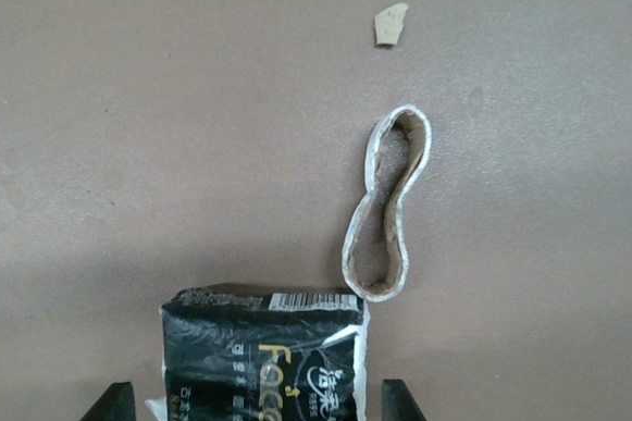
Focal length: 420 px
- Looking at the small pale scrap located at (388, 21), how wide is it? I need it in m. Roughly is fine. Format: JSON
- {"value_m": 0.01}
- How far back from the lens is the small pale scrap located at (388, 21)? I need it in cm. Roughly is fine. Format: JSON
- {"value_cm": 16}
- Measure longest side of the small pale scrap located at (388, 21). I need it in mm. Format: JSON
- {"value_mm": 16}
